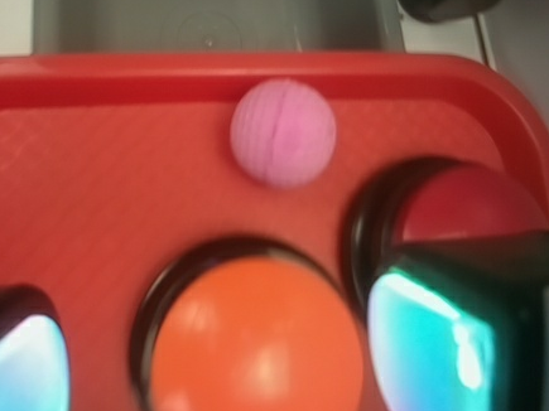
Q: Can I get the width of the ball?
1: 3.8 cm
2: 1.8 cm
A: 1: 3.8 cm
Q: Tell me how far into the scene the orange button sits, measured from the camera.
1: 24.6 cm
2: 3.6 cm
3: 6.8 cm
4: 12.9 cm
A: 4: 12.9 cm
